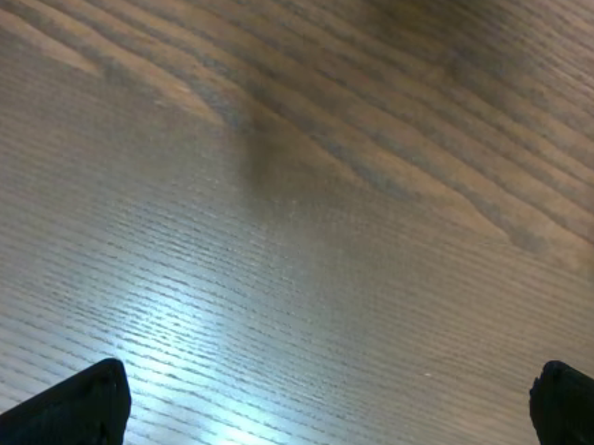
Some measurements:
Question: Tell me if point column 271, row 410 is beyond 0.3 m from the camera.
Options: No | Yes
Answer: No

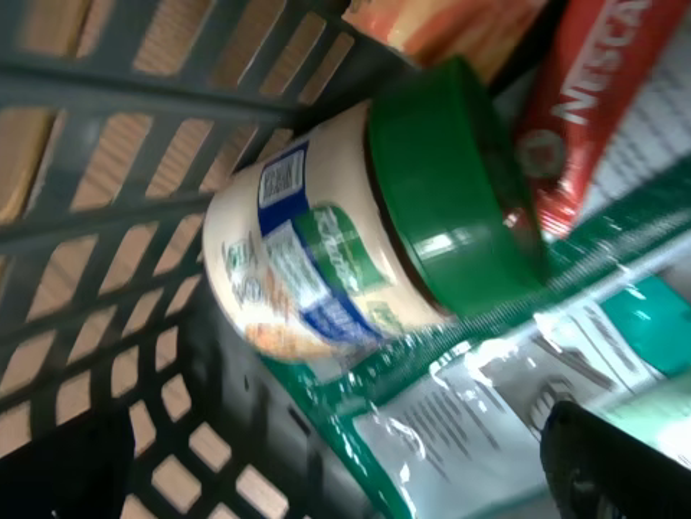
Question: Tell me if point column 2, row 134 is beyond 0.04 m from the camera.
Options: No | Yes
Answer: Yes

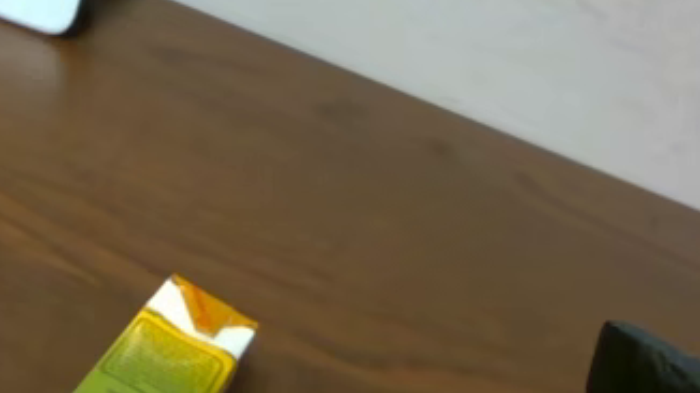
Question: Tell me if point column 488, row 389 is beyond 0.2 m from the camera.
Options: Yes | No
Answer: Yes

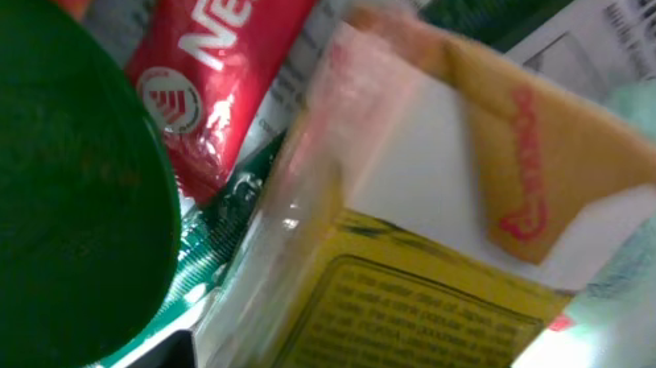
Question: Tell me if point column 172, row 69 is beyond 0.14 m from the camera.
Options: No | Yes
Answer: No

